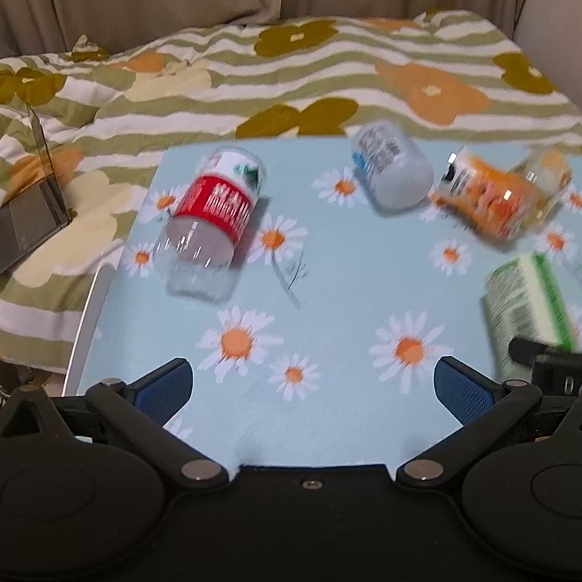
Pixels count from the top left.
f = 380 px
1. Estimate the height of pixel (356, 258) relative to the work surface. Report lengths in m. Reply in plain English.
Relative to the work surface, the height of pixel (356, 258) is 0.000 m.
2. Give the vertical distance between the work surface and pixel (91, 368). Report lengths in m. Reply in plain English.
Relative to the work surface, the height of pixel (91, 368) is 0.022 m.
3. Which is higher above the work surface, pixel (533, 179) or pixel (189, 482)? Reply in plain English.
The one that's higher is pixel (189, 482).
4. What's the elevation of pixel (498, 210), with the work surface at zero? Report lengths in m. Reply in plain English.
Pixel (498, 210) is 0.044 m above the work surface.
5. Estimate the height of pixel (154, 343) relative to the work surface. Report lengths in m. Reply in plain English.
Pixel (154, 343) is 0.000 m above the work surface.
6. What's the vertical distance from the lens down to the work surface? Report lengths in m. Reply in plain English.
The camera is 0.266 m above the work surface.
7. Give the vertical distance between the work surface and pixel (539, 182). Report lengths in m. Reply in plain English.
Pixel (539, 182) is 0.055 m above the work surface.
